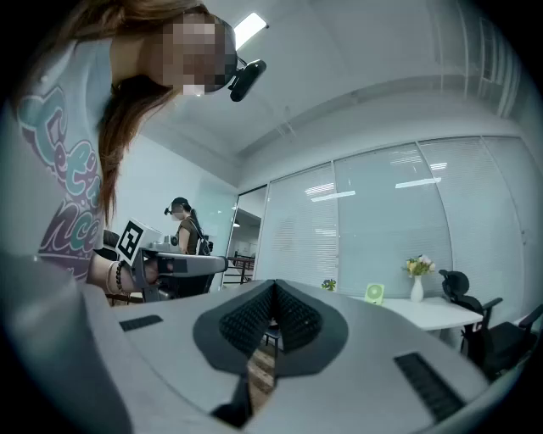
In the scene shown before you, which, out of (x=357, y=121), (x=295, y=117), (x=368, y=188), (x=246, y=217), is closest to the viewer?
(x=368, y=188)

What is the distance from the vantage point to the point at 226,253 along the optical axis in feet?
7.611

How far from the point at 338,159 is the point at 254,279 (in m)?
1.962

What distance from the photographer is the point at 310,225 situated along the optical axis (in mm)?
1460

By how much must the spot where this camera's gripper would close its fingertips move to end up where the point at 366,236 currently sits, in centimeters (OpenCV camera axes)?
(87.9, 12.3, 93.2)

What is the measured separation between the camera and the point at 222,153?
102.49 inches

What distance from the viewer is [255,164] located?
265.2 cm

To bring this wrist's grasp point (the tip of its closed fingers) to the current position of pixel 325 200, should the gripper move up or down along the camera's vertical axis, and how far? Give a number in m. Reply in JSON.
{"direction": "up", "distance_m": 0.251}

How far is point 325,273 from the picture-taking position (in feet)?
3.837

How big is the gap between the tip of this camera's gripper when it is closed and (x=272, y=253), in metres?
1.604

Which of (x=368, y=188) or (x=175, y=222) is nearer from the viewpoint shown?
(x=368, y=188)

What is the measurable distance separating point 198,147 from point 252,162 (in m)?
1.209

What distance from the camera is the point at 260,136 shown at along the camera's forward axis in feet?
7.881

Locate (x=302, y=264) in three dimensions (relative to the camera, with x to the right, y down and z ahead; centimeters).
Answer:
(31.9, 52.8, 135.3)

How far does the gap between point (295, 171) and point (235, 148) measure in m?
1.812

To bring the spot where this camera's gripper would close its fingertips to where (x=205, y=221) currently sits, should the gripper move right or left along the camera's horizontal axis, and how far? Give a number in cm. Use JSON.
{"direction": "left", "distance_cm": 120.3}

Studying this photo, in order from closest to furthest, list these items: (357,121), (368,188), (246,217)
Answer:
(368,188) < (357,121) < (246,217)

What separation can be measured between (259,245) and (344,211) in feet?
4.009

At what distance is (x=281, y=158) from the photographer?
2.183 metres

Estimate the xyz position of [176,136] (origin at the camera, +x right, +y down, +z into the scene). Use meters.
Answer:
(-1.845, -1.537, 1.860)

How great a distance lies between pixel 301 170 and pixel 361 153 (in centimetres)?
83.3

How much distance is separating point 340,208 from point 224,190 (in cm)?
217.7

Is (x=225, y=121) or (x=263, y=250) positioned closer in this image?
(x=263, y=250)

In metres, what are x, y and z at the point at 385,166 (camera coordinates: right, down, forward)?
(1.211, -0.551, 1.071)

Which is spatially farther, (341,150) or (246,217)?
(246,217)

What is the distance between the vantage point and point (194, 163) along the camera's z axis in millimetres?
2111

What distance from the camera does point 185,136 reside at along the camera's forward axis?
1989 mm
